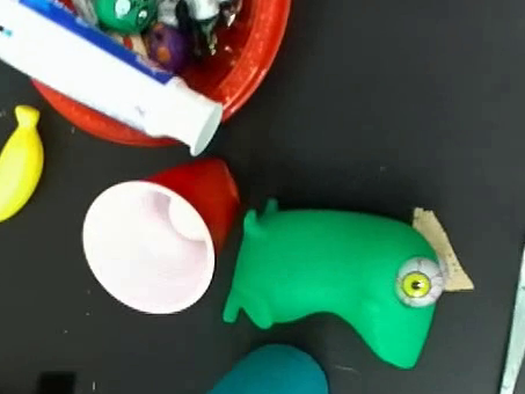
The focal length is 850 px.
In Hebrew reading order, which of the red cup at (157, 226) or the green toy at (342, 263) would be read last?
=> the red cup
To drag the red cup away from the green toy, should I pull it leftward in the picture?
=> yes
